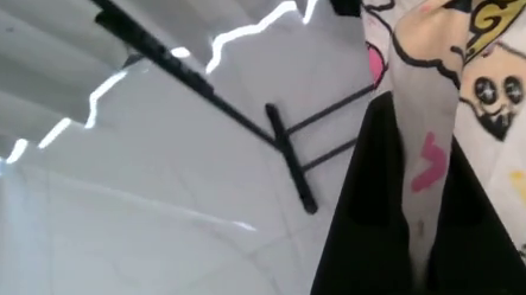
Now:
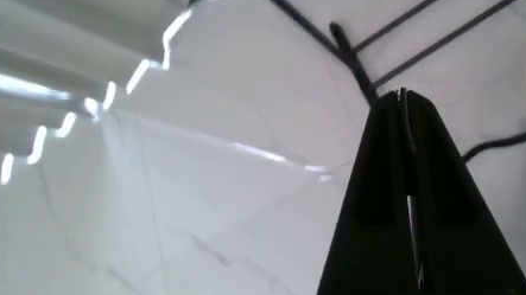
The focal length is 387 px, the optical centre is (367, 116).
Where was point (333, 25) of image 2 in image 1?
[268, 106]
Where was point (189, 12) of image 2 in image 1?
[123, 72]
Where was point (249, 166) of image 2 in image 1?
[167, 242]
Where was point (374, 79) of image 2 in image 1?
[303, 163]
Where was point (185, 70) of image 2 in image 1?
[111, 131]
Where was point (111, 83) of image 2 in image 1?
[20, 139]
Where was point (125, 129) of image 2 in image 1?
[30, 191]
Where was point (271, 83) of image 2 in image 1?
[200, 156]
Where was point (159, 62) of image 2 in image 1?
[82, 121]
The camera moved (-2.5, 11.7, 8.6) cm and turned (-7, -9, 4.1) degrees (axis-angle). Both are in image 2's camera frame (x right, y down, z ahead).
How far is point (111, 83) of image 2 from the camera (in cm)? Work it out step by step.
Same point in image 1: (20, 139)
Lens distortion: too large to triangulate
Depth: about 150.8 cm
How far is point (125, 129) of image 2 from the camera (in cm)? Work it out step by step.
Same point in image 1: (30, 191)
Lens distortion: too large to triangulate
Depth: about 146.4 cm
